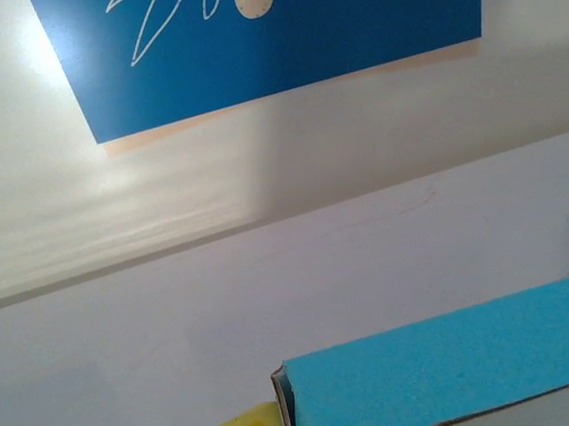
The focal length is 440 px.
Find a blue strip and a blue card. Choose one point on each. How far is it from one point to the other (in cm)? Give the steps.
Blue strip: at (368, 393), depth ≈ 6.9 cm
Blue card: at (147, 64), depth ≈ 41.6 cm
Difference in the image plane ≈ 26.3 cm
Depth difference = 41.6 − 6.9 = 34.7 cm
Distance = √(difference in the image plane² + depth difference²) = √(26.3² + 34.7²) = 43.5 cm
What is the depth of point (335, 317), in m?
0.327
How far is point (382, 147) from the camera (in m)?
0.501
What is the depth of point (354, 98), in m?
0.469
